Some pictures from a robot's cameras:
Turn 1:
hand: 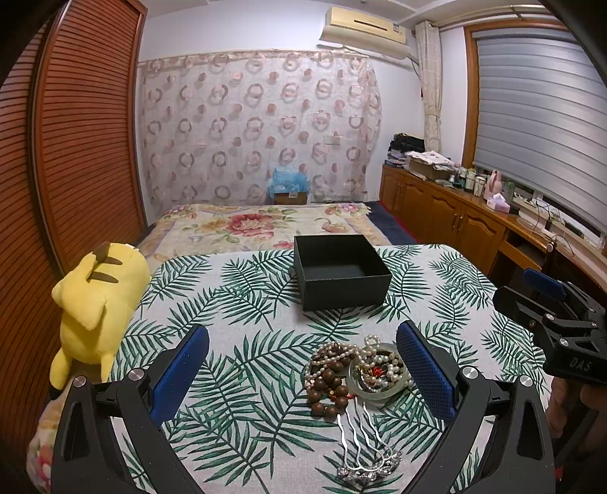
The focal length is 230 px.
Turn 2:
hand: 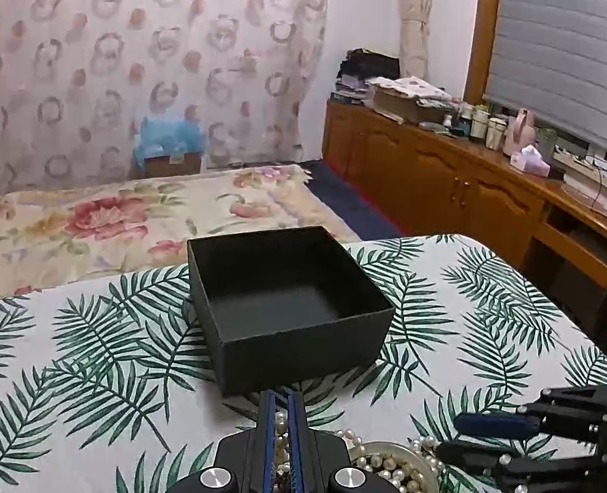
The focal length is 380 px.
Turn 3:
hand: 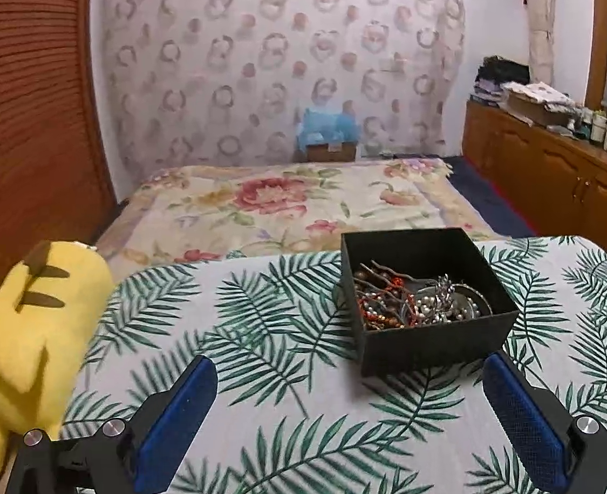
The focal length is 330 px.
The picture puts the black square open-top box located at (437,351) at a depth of 23.2 cm.
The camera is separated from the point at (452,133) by 208.7 cm.
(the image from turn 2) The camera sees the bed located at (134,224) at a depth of 104.9 cm.
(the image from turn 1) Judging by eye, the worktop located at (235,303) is 33.5 cm from the camera.
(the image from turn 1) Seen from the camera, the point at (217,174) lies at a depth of 196.8 cm.
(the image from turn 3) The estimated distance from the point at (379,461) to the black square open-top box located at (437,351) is 9.6 cm.
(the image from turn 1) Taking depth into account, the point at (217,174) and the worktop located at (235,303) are 196.8 cm apart.
